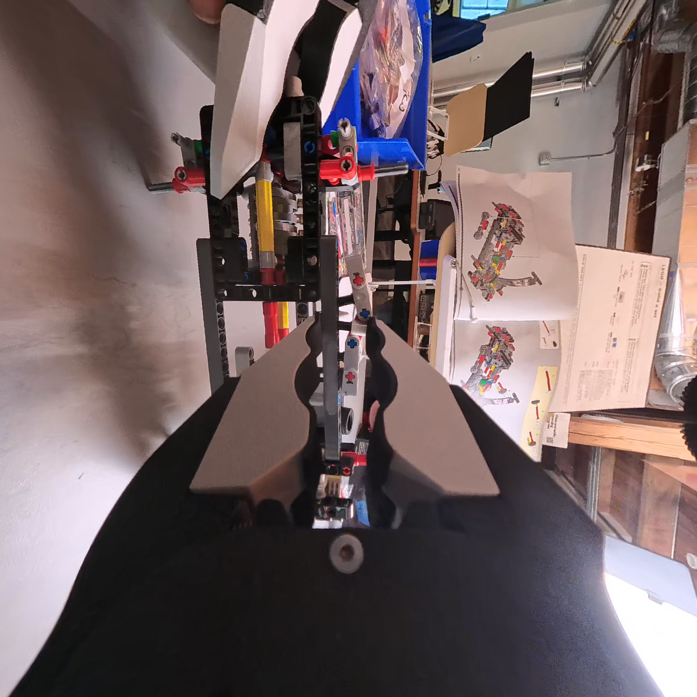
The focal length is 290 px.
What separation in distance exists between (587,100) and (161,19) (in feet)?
19.15

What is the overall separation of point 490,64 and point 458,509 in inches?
231.43

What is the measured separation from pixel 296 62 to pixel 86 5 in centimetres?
8.9

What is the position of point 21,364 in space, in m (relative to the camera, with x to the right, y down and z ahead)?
(-0.126, 0.006, 0.113)

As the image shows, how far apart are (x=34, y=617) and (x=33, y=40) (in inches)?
8.97

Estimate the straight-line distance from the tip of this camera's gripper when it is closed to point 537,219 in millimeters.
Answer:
462

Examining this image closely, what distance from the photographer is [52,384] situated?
4.81 inches

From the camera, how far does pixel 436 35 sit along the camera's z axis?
2.59 metres

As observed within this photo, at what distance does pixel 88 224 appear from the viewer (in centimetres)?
13.0

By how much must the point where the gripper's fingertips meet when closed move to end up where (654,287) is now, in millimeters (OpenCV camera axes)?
(563, -98, 385)

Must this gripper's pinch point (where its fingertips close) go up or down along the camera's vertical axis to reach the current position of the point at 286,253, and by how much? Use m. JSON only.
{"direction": "up", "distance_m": 0.036}

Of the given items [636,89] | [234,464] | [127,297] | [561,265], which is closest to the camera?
[234,464]

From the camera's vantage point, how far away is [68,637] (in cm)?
4.4

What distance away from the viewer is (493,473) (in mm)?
67

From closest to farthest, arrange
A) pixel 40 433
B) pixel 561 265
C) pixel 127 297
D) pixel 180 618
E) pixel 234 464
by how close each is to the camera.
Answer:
pixel 180 618
pixel 234 464
pixel 40 433
pixel 127 297
pixel 561 265

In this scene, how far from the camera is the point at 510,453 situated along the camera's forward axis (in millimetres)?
71

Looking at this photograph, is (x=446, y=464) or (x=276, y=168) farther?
(x=276, y=168)

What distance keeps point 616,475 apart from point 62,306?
5.30m

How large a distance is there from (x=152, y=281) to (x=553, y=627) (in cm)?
19.7

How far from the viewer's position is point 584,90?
385.2cm

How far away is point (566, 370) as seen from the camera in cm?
50.6

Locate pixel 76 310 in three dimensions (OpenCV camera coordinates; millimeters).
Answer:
(-119, -17, 128)

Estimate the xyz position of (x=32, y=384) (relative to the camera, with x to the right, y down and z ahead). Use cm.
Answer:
(-12.6, 1.5, 11.6)

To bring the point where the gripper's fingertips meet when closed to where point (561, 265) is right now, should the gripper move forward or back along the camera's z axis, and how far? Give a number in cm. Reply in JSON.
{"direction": "forward", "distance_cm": 29.6}

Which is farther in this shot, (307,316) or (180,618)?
(307,316)

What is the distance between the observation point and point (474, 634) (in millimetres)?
41

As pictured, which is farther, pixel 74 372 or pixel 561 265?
pixel 561 265
